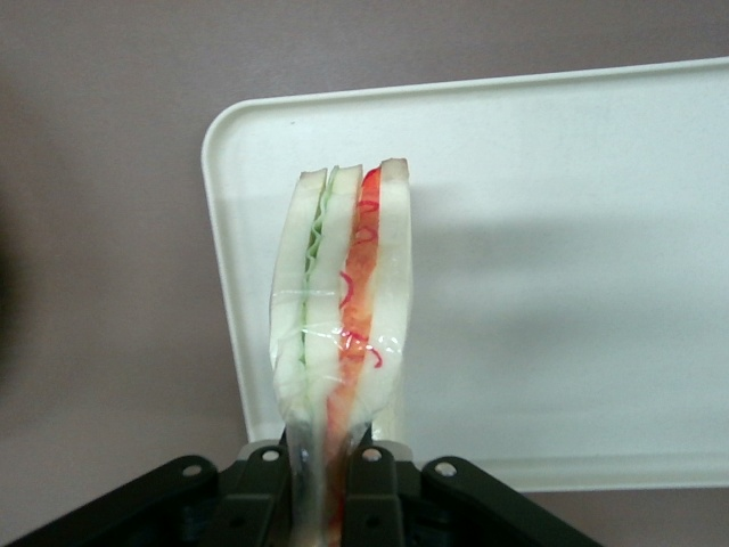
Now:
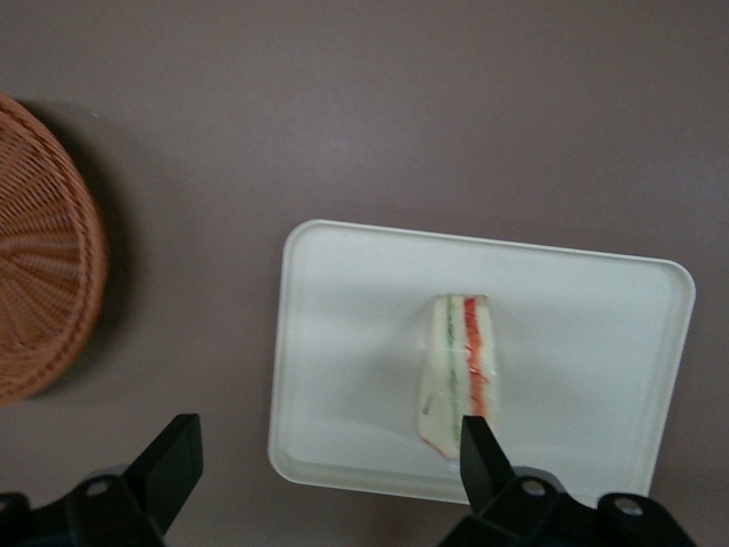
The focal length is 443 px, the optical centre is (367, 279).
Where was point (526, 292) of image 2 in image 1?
[595, 158]
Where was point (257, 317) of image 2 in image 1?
[192, 275]
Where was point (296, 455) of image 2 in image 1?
hidden
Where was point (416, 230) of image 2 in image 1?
[400, 90]
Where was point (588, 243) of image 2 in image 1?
[694, 50]
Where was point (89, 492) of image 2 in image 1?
on the gripper
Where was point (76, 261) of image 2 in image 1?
out of view
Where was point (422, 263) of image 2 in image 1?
[419, 144]
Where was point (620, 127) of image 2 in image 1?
out of view
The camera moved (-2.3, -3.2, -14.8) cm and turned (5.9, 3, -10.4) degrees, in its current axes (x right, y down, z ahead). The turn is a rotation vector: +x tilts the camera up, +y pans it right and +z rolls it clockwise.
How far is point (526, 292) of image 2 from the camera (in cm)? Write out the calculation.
Match in image 1: (595, 158)
Lens distortion: small
Without the rotation = (595, 158) rotated by (-5.9, -3, 10.4) degrees = (576, 247)
Parallax in x = 576 - 526 = 50 px
Pixels from centre = 576 - 367 = 209 px
Depth = (focal length * move right - pixels from centre * move ahead) / parallax = (443 * (-2.3) - 209 * (-14.8)) / 50 = (-1018.9 - (-3093.2)) / 50 = 2074.3 / 50 = 41.5 cm
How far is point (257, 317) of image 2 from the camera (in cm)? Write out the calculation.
Match in image 1: (192, 275)
Lens distortion: small
Without the rotation = (192, 275) rotated by (-5.9, -3, 10.4) degrees = (164, 286)
Parallax in x = 164 - 257 = -93 px
Pixels from centre = 164 - 367 = -203 px
Depth = (focal length * move right - pixels from centre * move ahead) / parallax = (443 * (-2.3) - (-203) * (-14.8)) / (-93) = (-1018.9 - 3004.4) / (-93) = -4023.3 / (-93) = 43.3 cm
